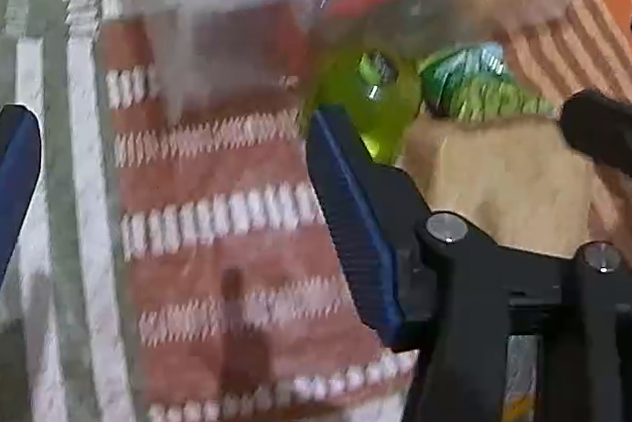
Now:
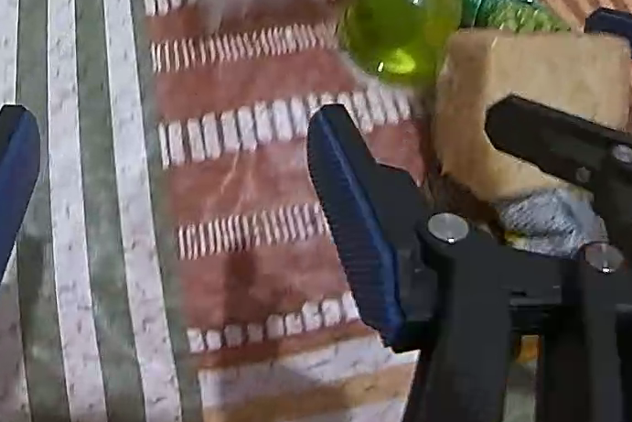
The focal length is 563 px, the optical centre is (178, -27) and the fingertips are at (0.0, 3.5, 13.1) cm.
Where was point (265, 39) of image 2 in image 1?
[225, 131]
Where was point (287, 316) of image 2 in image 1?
[242, 396]
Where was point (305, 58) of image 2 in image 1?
[264, 149]
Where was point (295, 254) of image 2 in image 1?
[251, 340]
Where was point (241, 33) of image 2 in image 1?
[202, 124]
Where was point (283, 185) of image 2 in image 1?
[240, 276]
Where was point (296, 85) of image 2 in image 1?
[255, 177]
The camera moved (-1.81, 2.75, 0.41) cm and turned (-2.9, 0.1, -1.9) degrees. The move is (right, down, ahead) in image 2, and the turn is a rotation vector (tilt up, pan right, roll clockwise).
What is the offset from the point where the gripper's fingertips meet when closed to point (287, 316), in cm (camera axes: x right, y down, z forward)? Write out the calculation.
Match in image 1: (242, 396)
Lens distortion: too large to triangulate
Estimated depth: about 15.6 cm
Right of the camera: about 3.6 cm
Down from the camera: about 11.2 cm
Offset = (right, down, depth) - fingertips = (3.6, 11.2, 15.6) - (0.0, 3.5, 13.1) = (3.6, 7.7, 2.5) cm
Between the fingers? no
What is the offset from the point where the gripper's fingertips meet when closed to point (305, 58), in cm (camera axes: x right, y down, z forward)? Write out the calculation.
Match in image 1: (264, 149)
Lens distortion: too large to triangulate
Estimated depth: about 21.8 cm
Right of the camera: about 5.1 cm
Down from the camera: about 3.4 cm
Offset = (right, down, depth) - fingertips = (5.1, 3.4, 21.8) - (0.0, 3.5, 13.1) = (5.1, -0.1, 8.7) cm
Between the fingers? no
